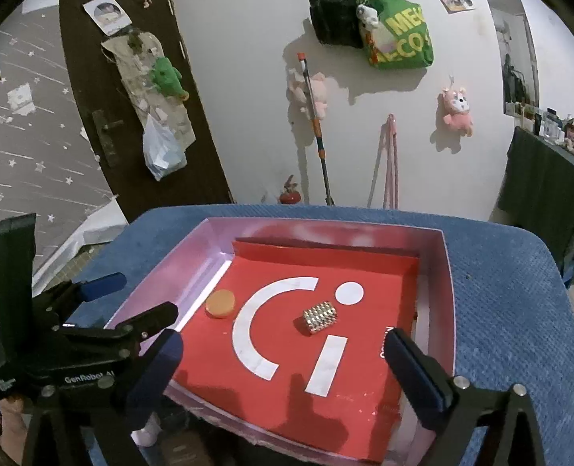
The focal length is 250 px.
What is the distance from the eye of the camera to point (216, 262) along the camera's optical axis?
1.213 ft

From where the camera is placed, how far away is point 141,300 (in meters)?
0.252

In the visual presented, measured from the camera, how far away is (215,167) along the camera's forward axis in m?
1.497

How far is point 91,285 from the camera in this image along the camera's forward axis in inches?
6.92

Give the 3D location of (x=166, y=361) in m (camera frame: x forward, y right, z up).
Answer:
(0.082, -0.050, -0.052)

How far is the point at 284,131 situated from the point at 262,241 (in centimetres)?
115.8

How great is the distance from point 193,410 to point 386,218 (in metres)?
0.373

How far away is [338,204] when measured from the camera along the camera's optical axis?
151.3cm

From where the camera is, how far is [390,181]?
1.294 m

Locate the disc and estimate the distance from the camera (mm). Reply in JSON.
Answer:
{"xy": [221, 303], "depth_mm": 278}

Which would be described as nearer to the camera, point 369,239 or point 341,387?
point 341,387

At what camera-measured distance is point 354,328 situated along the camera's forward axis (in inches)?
8.97

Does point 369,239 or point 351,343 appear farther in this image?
point 369,239

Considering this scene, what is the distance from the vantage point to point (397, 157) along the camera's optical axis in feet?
3.974

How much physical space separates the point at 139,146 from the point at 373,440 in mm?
1218

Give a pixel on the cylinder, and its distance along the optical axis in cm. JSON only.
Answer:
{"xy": [320, 317], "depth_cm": 22.6}

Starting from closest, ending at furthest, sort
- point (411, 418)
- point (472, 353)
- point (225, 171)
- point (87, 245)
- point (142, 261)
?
point (411, 418) → point (472, 353) → point (142, 261) → point (87, 245) → point (225, 171)

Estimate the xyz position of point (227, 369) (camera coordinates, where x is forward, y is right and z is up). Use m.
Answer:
(0.216, -0.061, -0.138)

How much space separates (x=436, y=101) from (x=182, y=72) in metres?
1.396
